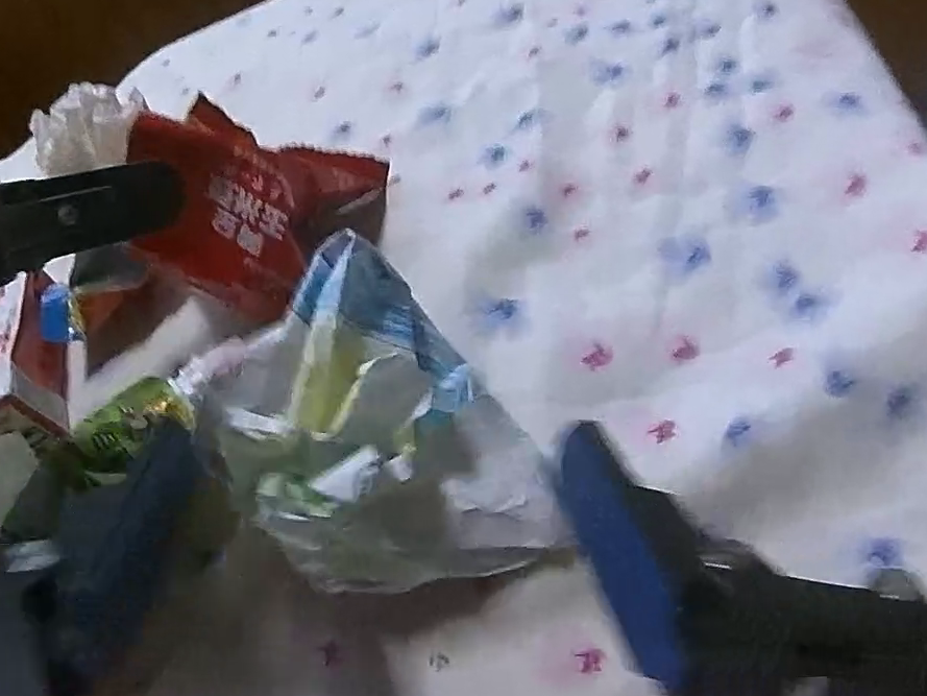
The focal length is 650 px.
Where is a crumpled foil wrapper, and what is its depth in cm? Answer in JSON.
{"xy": [361, 431], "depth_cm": 11.3}
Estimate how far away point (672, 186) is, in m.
0.170
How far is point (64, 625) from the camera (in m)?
0.065
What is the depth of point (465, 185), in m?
0.205
